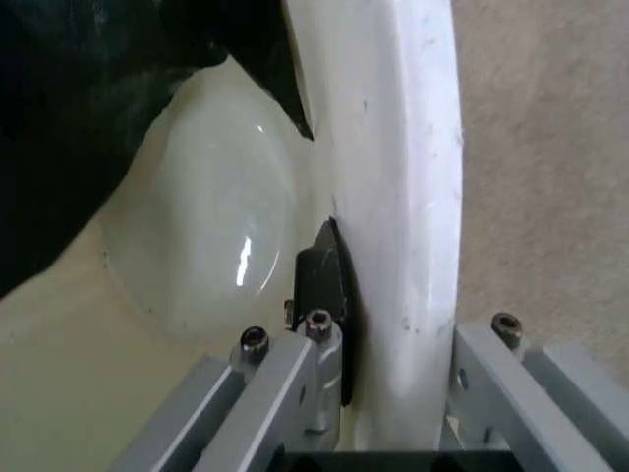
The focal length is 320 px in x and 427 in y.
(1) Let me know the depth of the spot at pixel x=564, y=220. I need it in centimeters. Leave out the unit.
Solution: 34.0
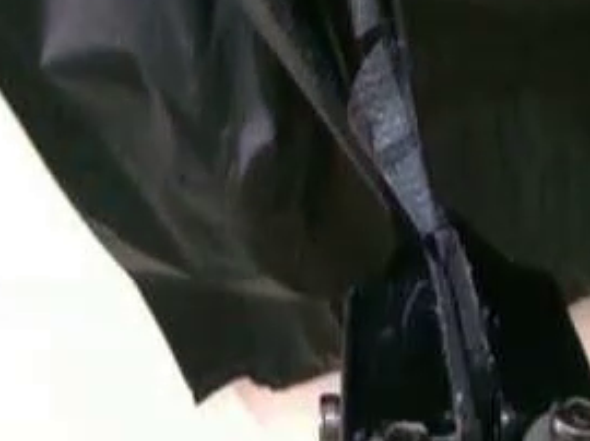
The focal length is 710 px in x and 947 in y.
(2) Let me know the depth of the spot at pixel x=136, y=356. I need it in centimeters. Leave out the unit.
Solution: 32.6
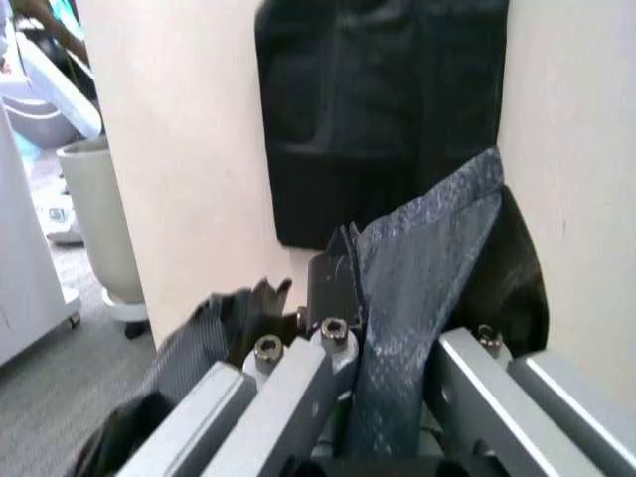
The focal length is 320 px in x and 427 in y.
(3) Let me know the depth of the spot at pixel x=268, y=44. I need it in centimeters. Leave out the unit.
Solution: 42.1
